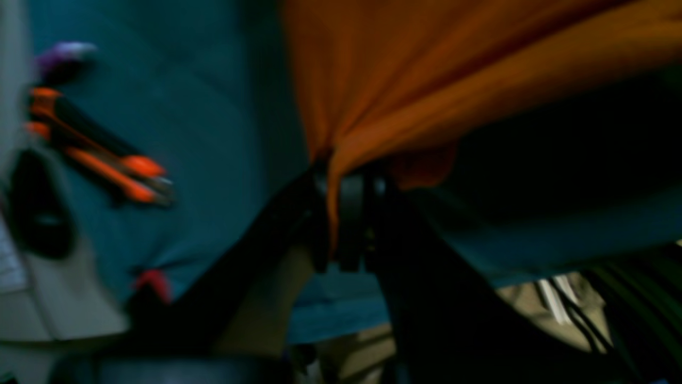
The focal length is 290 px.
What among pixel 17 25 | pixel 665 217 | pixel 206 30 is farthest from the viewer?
pixel 17 25

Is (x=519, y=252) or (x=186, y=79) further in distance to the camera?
(x=186, y=79)

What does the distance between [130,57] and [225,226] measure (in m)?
0.137

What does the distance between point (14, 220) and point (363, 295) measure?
1.117 feet

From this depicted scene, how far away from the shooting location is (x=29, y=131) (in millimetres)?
260

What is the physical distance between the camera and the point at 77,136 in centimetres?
21.2

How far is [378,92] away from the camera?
0.381ft

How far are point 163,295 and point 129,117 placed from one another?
0.143 m

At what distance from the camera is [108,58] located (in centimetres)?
20.9

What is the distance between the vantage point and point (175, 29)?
0.185 metres

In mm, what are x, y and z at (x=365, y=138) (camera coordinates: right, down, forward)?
(6, -19, 99)

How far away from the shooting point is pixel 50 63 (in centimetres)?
21.3

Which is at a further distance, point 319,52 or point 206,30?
point 206,30

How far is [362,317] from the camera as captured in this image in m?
0.191

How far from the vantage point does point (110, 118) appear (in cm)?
22.1

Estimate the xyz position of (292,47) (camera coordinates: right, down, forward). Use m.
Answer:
(-0.031, -0.083, 0.162)

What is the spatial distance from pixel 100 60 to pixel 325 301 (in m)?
0.241

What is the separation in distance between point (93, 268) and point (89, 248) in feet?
0.072

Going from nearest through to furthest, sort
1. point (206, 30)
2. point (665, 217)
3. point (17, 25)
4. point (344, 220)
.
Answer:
1. point (344, 220)
2. point (665, 217)
3. point (206, 30)
4. point (17, 25)

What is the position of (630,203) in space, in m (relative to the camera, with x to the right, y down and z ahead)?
(0.125, 0.004, 0.126)

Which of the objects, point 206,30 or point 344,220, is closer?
point 344,220

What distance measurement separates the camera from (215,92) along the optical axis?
7.31 inches

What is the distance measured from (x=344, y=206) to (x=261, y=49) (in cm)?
12.6
